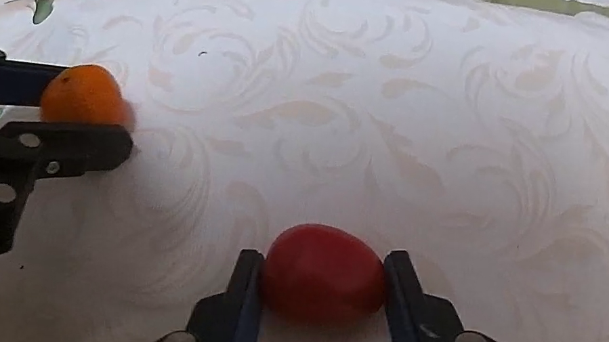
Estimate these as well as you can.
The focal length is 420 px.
Q1. Depth to the small red tomato located at column 321, row 276, please. Report lengths in centimeters.
A1. 10.6

Q2. narrower than 1 cm, the small red tomato located at column 321, row 276?
A2. No

